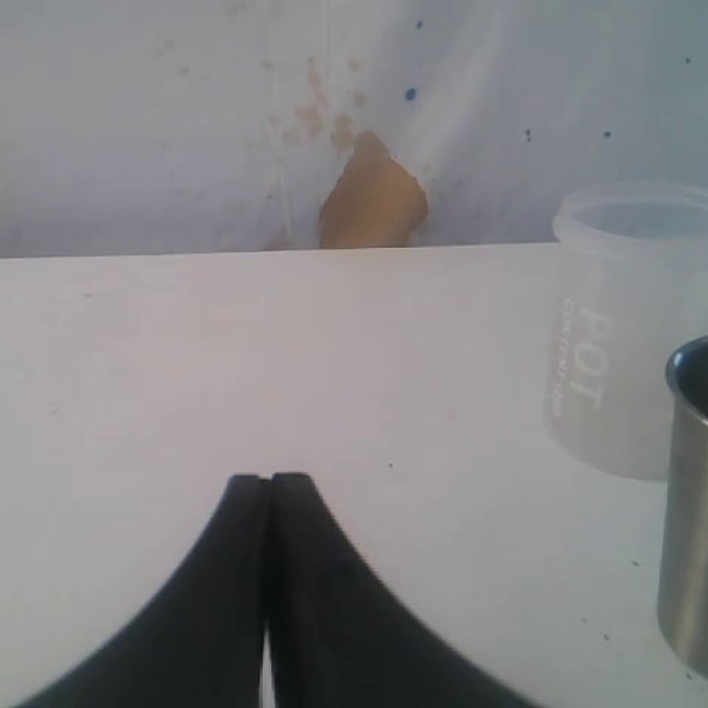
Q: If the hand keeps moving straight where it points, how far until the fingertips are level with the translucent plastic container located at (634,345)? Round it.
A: 24 centimetres.
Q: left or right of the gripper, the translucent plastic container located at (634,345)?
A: Right.
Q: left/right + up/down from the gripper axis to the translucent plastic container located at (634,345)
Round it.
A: Right by 19 centimetres and down by 7 centimetres.
